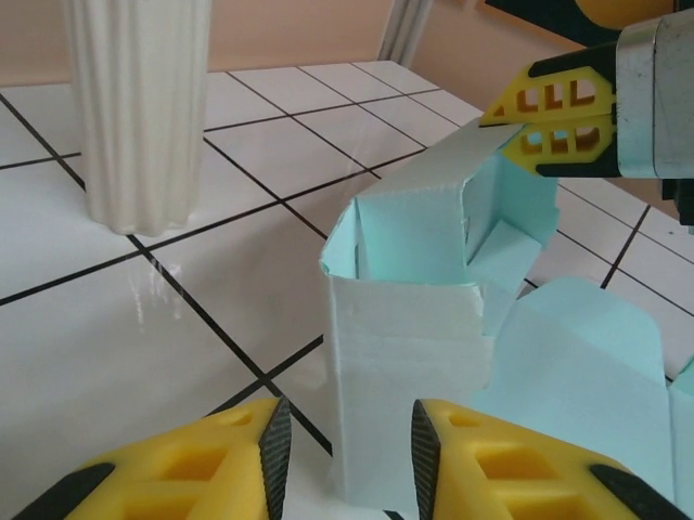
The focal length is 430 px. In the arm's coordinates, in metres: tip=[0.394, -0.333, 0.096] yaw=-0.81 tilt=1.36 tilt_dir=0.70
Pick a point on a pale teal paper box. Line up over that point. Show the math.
Pale teal paper box: at (429, 254)
Where the gripper would land: below the picture
Gap right in the picture ~ 0.025 m
Gap up in the picture ~ 0.058 m
Picture right, in the arm's axes = (cos(yaw), sin(yaw)) = (cos(-0.81), sin(-0.81)) = (0.689, -0.724)
Picture up, in the arm's axes = (-sin(yaw), cos(yaw)) = (0.724, 0.689)
Move = gap right * picture right + gap up * picture up = 0.025 * (0.689, -0.724) + 0.058 * (0.724, 0.689) = (0.059, 0.022) m
Target = tip + move = (0.394, -0.333) + (0.059, 0.022) = (0.453, -0.311) m
Distance to move = sqrt(0.059**2 + 0.022**2) = 0.063 m
Already lined up (within 0.02 m)? 0.063 >= 0.02, so no
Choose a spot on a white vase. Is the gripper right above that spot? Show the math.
White vase: at (138, 51)
Where the gripper would land: below the picture
Gap right in the picture ~ -0.093 m
Gap up in the picture ~ 0.136 m
Picture right, in the arm's axes = (cos(yaw), sin(yaw)) = (cos(-0.81), sin(-0.81)) = (0.689, -0.724)
Picture up, in the arm's axes = (-sin(yaw), cos(yaw)) = (0.724, 0.689)
Move = gap right * picture right + gap up * picture up = -0.093 * (0.689, -0.724) + 0.136 * (0.724, 0.689) = (0.034, 0.161) m
Target = tip + move = (0.394, -0.333) + (0.034, 0.161) = (0.428, -0.172) m
Distance to move = sqrt(0.034**2 + 0.161**2) = 0.165 m
Lined up (within 0.02 m)? 0.165 >= 0.02, so no
